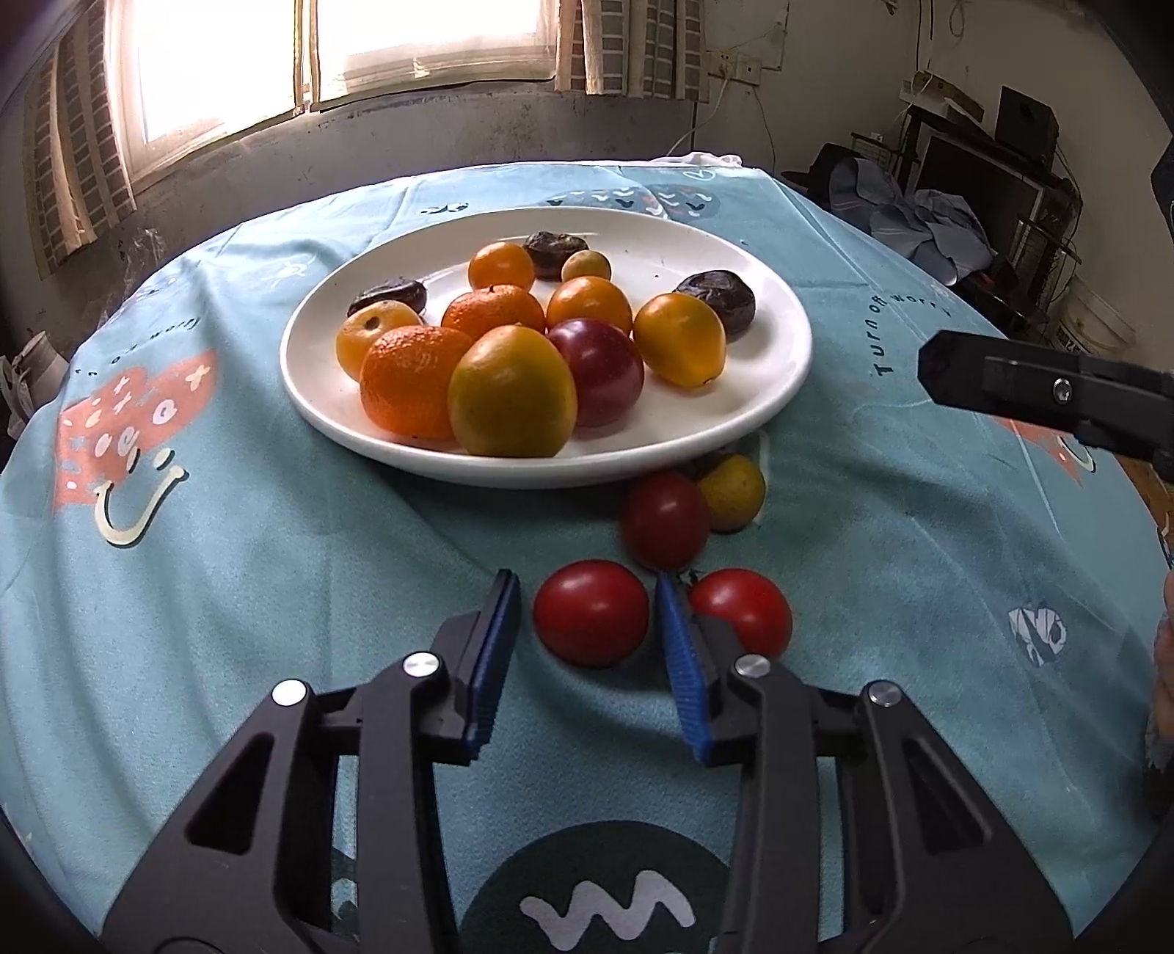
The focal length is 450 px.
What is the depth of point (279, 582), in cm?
12.4
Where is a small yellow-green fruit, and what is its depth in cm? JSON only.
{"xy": [733, 492], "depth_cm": 14.1}
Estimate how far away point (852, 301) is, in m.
0.263
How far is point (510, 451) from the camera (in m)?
0.124
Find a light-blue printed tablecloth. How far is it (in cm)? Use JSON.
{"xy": [220, 587], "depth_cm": 11.7}
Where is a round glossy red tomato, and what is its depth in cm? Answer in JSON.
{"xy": [591, 623], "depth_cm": 10.5}
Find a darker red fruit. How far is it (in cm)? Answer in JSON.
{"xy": [664, 530], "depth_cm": 12.8}
